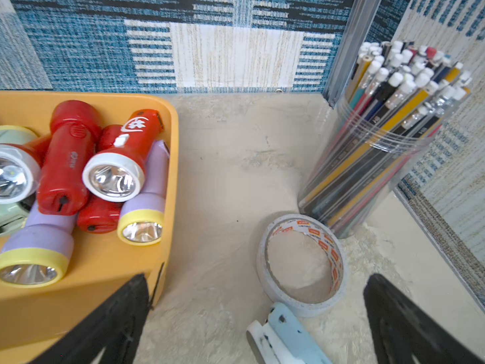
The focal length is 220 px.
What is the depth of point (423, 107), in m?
0.152
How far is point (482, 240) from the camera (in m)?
0.292
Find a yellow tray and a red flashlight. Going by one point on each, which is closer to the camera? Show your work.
Yellow tray: at (1, 323), depth ≈ 17.9 cm
Red flashlight: at (77, 122), depth ≈ 24.2 cm
Compare the depths: 17.9 < 24.2
Answer: yellow tray
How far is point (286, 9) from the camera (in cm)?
41.7
